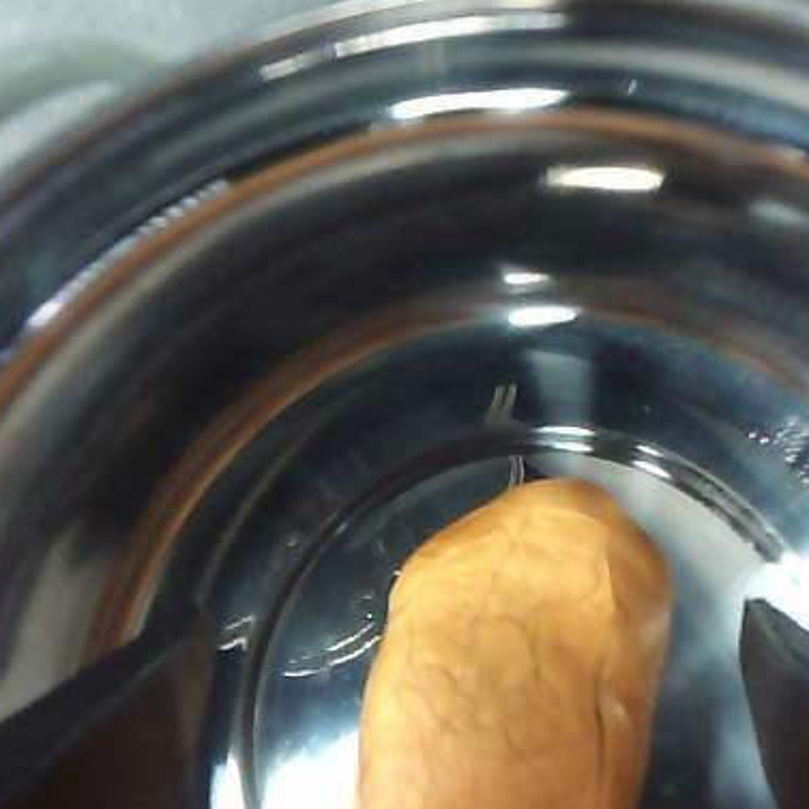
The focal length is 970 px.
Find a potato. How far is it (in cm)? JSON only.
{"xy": [511, 685], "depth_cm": 15.0}
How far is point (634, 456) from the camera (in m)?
0.22
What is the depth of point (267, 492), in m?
0.22
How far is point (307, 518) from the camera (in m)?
0.22
